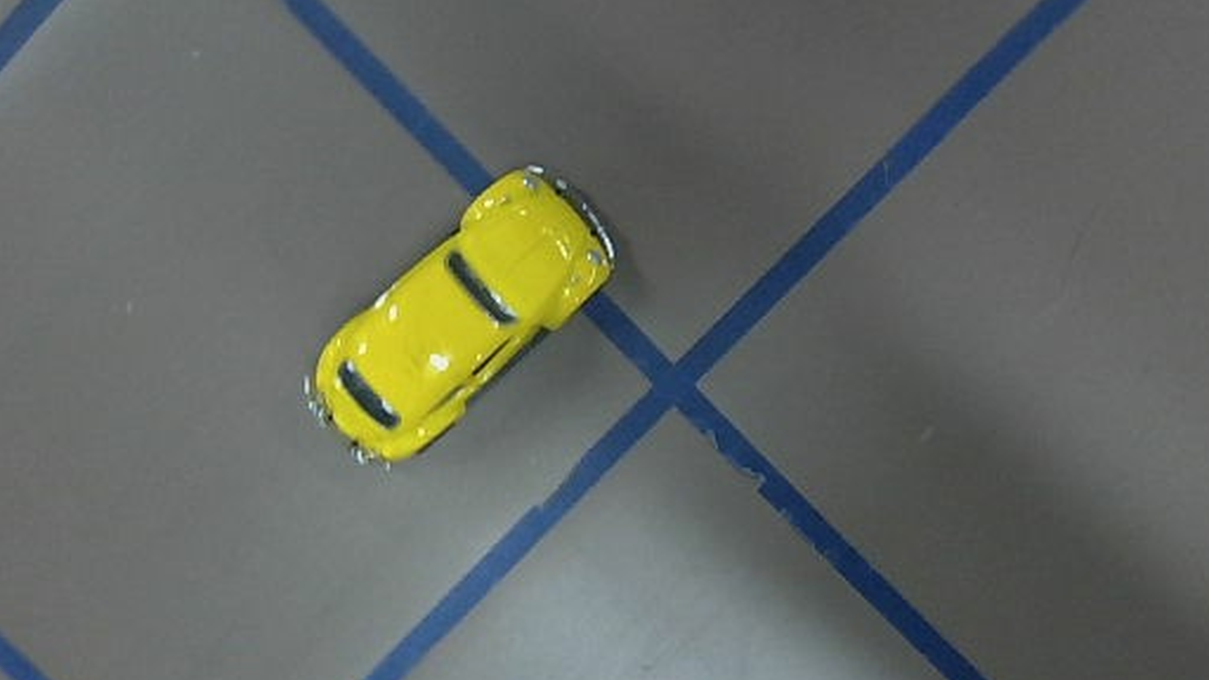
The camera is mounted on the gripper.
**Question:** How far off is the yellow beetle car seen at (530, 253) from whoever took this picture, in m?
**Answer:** 0.330 metres.

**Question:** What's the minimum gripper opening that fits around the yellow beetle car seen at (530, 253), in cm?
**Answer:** 4.1 centimetres.

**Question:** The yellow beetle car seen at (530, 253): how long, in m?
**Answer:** 0.107 metres.

